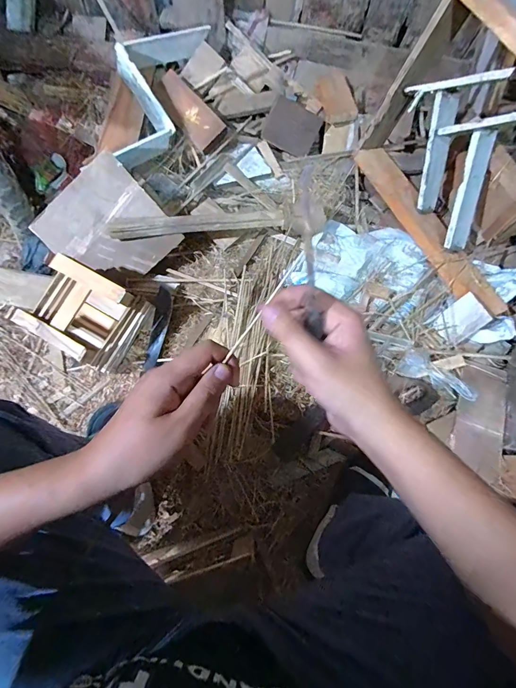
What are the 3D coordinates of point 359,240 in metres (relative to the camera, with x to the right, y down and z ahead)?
(0.279, -0.285, 0.938)

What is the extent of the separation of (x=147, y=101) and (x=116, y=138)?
0.137 metres

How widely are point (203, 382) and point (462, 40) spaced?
1.455m

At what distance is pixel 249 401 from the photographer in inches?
29.18

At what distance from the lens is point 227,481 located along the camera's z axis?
29.69 inches

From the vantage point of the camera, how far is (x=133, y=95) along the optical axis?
3.210 ft

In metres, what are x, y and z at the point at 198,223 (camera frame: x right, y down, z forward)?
(-0.153, -0.311, 0.877)

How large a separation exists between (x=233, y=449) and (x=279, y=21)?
1.333 metres

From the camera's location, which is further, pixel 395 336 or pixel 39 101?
pixel 39 101

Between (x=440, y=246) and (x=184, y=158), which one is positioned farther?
(x=184, y=158)

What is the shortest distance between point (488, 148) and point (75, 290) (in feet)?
3.245

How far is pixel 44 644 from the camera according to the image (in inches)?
13.88

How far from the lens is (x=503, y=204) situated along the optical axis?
0.856 metres

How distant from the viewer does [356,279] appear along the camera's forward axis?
90.3 centimetres

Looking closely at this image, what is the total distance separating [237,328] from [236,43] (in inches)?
37.89

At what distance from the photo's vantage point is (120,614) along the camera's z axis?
0.392 metres

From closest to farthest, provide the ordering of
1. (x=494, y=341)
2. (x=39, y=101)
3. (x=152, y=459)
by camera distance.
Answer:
(x=152, y=459), (x=494, y=341), (x=39, y=101)

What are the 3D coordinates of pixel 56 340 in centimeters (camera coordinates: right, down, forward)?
(-42.7, -0.7, 72.1)

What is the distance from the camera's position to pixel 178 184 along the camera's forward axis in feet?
3.375

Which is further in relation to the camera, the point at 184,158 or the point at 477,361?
the point at 184,158

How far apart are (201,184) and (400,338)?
0.730 meters

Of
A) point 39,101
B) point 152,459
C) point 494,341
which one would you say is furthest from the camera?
point 39,101

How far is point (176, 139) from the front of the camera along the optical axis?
102.0 cm
